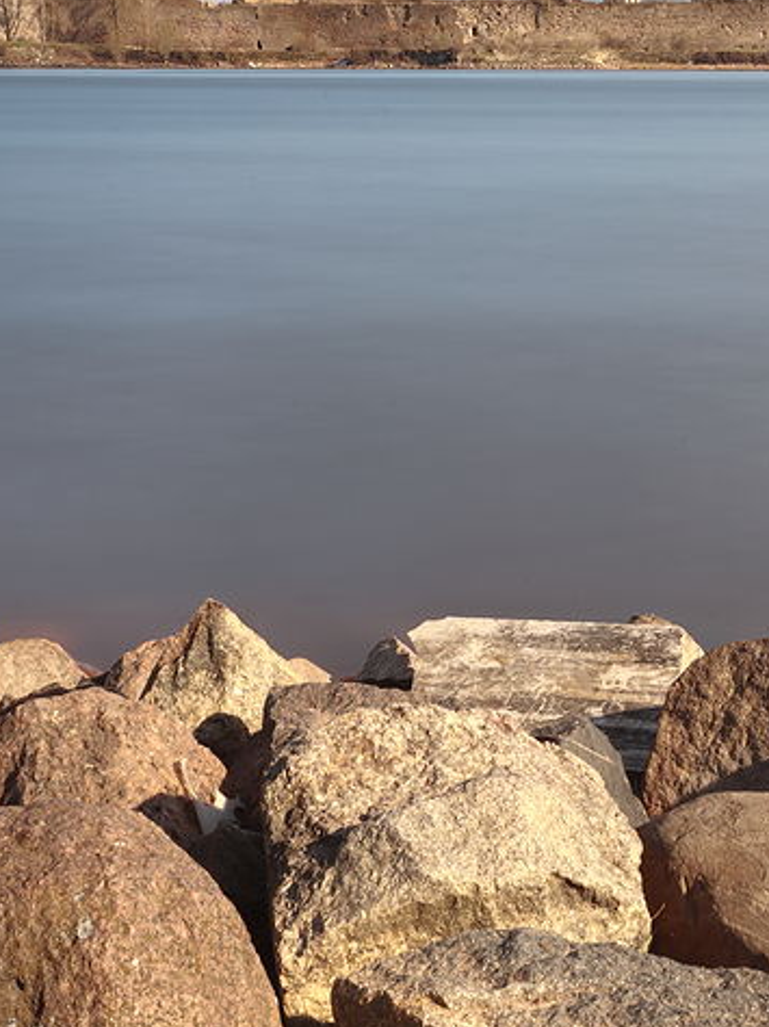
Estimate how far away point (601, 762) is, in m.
4.035
